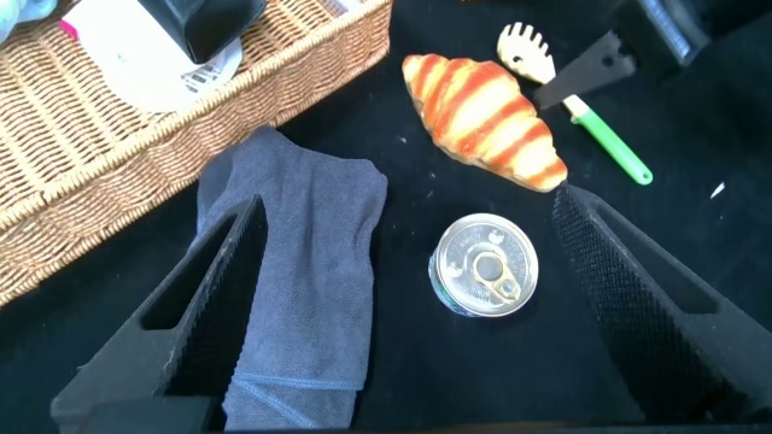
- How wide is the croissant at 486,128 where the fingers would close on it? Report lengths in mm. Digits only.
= 72
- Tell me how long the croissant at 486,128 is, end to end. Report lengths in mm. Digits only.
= 123
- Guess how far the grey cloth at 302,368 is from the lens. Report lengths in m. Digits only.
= 0.238
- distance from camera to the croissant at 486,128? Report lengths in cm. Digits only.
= 28.3
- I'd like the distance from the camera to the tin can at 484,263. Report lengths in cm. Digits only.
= 24.9
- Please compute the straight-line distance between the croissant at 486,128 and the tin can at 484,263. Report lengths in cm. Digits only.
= 10.1
